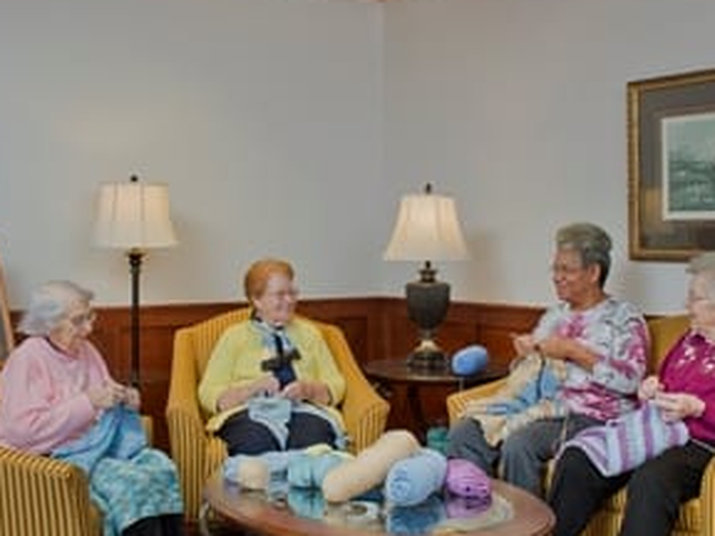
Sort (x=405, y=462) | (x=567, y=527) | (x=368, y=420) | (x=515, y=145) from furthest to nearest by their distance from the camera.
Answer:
(x=515, y=145) > (x=368, y=420) > (x=567, y=527) > (x=405, y=462)

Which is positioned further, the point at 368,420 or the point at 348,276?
the point at 348,276

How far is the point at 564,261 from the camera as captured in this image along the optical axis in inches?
152

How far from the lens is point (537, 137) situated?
15.9 feet

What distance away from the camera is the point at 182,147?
520cm

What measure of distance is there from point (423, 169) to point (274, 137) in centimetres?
80

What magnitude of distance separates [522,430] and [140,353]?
2.12 metres

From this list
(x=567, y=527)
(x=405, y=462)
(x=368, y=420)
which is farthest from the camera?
(x=368, y=420)

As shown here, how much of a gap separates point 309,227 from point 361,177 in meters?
0.42

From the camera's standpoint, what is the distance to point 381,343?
5.77 meters

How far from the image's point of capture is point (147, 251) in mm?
5089

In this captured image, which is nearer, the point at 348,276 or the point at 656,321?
the point at 656,321

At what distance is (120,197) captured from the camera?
14.9ft

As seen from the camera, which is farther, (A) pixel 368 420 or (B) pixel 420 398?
(B) pixel 420 398

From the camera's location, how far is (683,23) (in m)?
4.21

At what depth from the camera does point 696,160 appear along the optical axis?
13.7ft

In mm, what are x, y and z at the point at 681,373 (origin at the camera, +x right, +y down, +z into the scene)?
(1078, 351, 3516)

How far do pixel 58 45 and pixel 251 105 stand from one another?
103 centimetres

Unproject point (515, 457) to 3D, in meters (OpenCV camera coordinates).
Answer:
(0.54, 0.65, 3.60)

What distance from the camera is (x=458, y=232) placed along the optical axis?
473 centimetres

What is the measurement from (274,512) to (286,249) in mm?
2813

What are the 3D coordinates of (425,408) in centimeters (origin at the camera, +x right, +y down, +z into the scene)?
(35, 71, 532)

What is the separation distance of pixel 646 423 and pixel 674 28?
5.76ft
